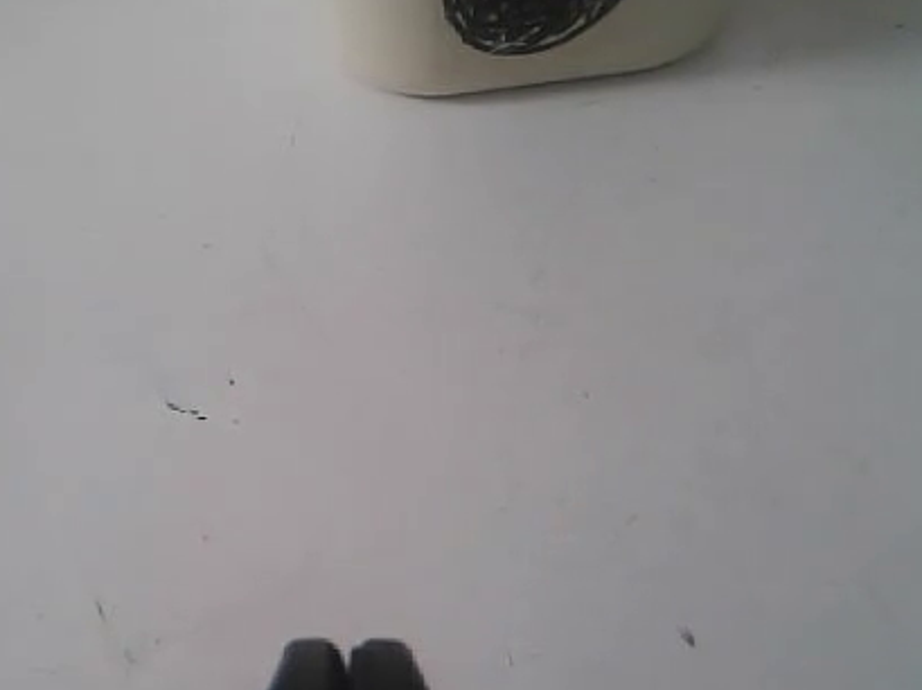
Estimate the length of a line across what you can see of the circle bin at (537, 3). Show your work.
Actual size ≈ 12.3 cm
Edge pixels: (337, 14), (722, 14)
Apparent size = 722 - 337 = 385 px
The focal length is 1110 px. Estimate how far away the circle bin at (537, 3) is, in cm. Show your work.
Distance = focal length * actual size / apparent size = 1110 * 12.3 / 385 = 35.5 cm
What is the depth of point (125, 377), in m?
0.33
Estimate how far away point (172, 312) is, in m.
0.34
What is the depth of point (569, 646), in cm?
26.4
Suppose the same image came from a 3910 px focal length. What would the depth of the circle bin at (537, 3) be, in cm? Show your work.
Distance = focal length * actual size / apparent size = 3910 * 12.3 / 385 = 124.9 cm
